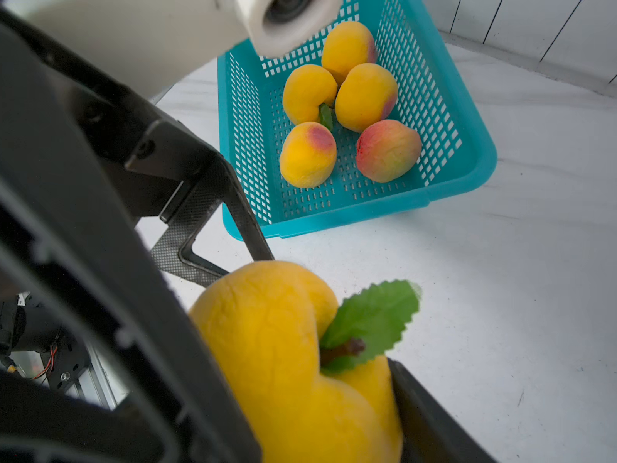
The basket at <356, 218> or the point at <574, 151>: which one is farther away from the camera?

point at <574, 151>

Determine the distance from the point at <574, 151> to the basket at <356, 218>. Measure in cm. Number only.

27.8

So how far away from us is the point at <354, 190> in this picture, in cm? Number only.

37.1

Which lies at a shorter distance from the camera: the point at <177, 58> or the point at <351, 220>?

point at <177, 58>

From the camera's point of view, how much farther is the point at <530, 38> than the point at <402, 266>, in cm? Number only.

6.4

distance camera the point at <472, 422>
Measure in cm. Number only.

27.1

